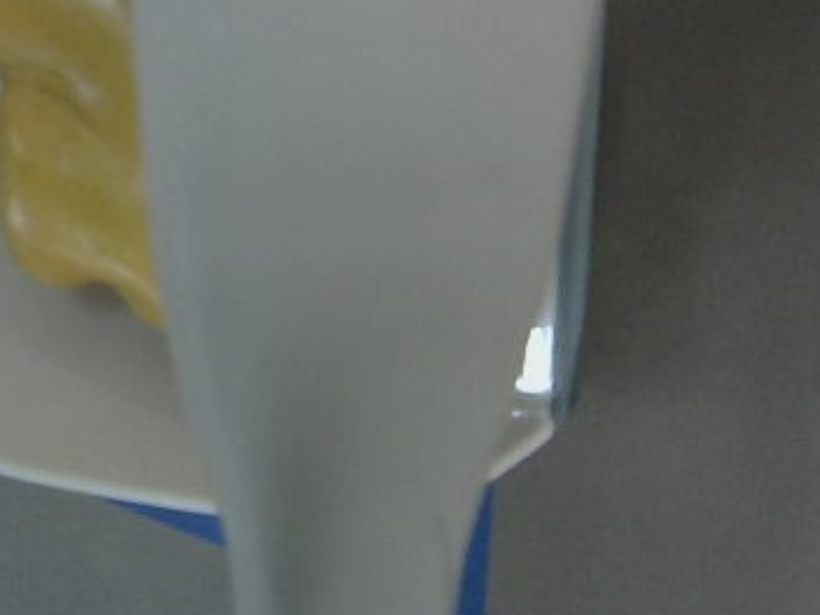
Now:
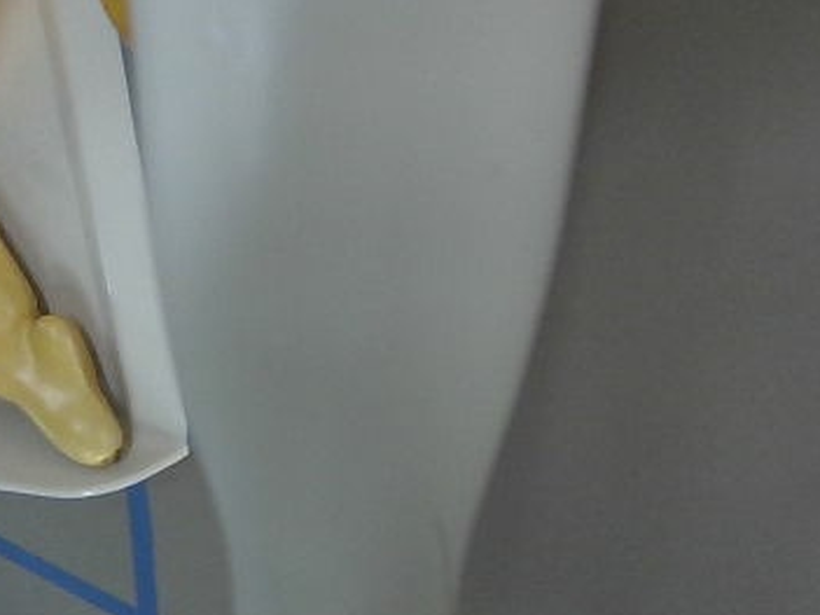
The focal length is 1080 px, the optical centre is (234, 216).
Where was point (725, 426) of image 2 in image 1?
out of view
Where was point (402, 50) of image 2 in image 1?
out of view
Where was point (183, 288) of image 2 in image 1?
moved
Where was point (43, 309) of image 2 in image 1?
hidden
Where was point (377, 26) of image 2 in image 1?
out of view
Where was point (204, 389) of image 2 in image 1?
moved
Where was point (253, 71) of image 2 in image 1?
out of view
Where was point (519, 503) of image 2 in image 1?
out of view
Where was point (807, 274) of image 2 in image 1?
out of view
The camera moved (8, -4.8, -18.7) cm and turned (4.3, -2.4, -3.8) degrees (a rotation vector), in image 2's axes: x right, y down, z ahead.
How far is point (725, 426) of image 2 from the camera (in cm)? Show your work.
Match in image 1: out of view, so can't triangulate
Depth ~ 24.0 cm
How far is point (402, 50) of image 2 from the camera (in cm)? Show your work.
Match in image 1: out of view, so can't triangulate
Depth ~ 13.7 cm
